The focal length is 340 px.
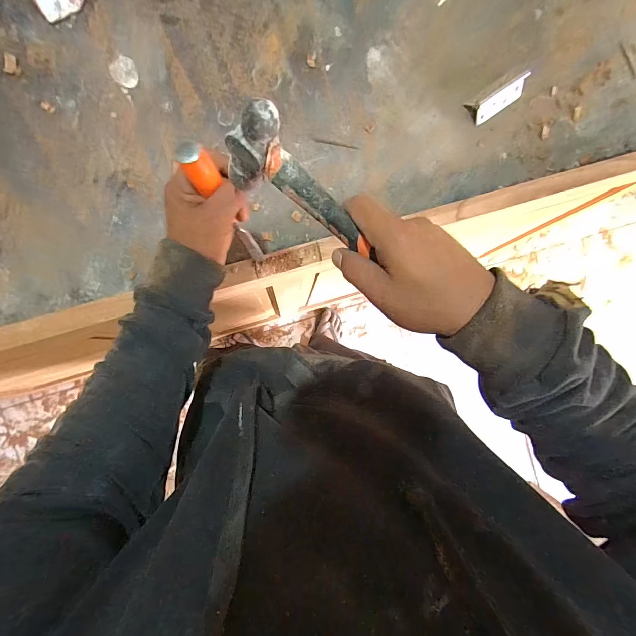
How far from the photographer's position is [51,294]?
52.1 cm

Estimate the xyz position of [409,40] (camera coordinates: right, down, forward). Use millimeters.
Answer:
(156, -476, 574)

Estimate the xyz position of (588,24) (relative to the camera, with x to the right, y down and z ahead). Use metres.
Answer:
(0.492, -0.535, 0.611)

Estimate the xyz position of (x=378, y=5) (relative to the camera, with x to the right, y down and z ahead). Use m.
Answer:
(0.101, -0.522, 0.561)

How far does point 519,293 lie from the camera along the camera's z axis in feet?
0.71

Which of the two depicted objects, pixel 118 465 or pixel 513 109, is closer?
pixel 118 465

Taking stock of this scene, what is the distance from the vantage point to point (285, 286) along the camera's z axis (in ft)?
4.28

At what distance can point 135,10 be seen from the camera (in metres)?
0.52

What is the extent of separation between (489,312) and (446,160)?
1.540ft

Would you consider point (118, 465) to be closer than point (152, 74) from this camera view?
Yes

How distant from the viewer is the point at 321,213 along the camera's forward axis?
25.0 cm

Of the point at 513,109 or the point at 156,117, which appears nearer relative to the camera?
the point at 156,117

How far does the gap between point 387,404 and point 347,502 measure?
9.6cm

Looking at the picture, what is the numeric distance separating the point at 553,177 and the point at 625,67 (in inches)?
11.71

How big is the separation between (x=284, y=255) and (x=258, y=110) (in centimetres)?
32.0

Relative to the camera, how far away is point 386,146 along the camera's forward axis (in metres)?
0.57

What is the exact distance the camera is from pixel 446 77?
1.912 feet

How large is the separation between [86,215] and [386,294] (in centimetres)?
51.6

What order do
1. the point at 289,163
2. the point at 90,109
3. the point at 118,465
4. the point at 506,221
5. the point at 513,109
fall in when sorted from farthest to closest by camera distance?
the point at 506,221 > the point at 513,109 > the point at 90,109 > the point at 118,465 > the point at 289,163

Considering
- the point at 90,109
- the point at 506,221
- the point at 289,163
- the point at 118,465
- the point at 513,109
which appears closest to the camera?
the point at 289,163

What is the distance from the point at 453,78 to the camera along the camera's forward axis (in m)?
0.58

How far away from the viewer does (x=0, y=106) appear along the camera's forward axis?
0.50 metres

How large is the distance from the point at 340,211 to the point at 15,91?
1.961ft
